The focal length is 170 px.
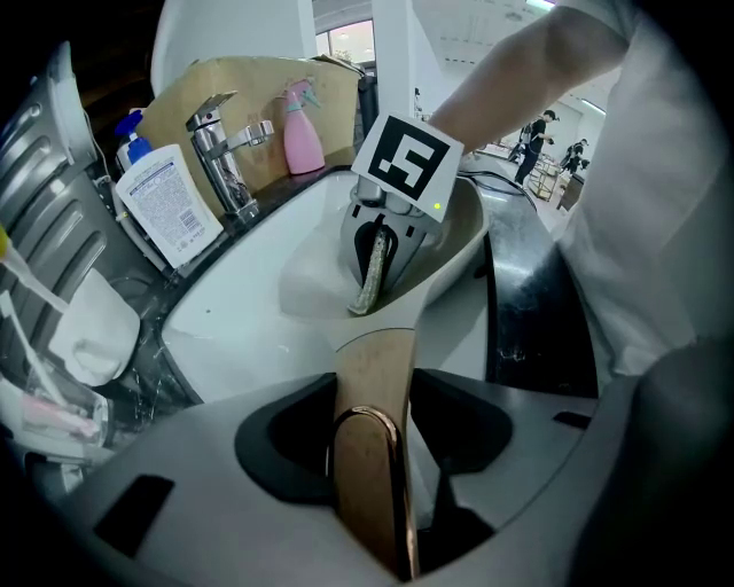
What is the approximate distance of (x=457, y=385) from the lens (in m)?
0.060

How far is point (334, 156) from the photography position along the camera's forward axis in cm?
42.0

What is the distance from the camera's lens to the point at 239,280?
8.71 inches

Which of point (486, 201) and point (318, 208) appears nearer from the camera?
point (486, 201)

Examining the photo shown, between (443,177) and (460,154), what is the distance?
0.021 metres

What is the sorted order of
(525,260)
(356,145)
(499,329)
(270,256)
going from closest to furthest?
1. (499,329)
2. (525,260)
3. (270,256)
4. (356,145)

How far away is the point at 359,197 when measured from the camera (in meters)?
0.151

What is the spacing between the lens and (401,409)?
67 millimetres

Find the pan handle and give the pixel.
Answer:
(377, 361)

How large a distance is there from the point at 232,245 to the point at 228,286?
5.7 cm

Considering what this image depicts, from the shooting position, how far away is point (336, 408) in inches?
3.01

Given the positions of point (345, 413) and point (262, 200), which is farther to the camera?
point (262, 200)

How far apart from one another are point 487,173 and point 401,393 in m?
0.438

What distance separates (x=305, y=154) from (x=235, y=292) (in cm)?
31.7

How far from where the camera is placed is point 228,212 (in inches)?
9.32

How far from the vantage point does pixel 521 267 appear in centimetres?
12.0

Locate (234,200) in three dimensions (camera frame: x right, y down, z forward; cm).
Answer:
(-21.8, -14.7, 22.2)

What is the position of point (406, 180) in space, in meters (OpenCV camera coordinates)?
(0.030, -0.089, 0.126)
